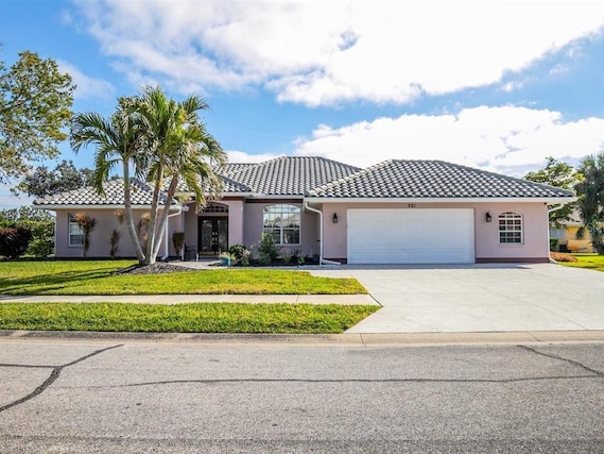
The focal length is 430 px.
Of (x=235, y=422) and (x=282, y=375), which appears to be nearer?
(x=235, y=422)

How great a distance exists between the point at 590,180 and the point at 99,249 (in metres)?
32.0

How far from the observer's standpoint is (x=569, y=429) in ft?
12.1

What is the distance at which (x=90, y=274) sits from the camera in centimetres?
1409

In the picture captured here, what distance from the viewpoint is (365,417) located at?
13.0ft

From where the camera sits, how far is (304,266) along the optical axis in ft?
56.6

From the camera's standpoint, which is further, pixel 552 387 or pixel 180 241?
pixel 180 241

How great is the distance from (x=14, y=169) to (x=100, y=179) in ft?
12.3

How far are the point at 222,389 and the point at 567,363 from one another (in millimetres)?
4368

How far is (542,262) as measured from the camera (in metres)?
18.7

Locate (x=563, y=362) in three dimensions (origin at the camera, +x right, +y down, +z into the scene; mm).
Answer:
(3386, 1749, 5629)

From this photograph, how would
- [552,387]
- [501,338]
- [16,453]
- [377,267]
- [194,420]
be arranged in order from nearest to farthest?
[16,453] → [194,420] → [552,387] → [501,338] → [377,267]

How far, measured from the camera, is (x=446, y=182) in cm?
1968

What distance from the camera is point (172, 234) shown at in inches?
826

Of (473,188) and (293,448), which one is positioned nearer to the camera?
(293,448)

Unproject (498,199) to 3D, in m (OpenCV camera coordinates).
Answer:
(8.17, -1.15, 18.06)

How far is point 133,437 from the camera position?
140 inches

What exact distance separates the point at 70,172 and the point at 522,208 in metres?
46.2

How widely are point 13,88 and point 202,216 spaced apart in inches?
401

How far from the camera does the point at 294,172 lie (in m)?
24.8

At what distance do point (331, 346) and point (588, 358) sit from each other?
11.3ft

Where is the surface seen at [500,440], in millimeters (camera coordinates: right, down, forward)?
(1604, 1725, 3506)

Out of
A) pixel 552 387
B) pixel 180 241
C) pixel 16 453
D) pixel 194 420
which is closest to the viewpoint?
pixel 16 453
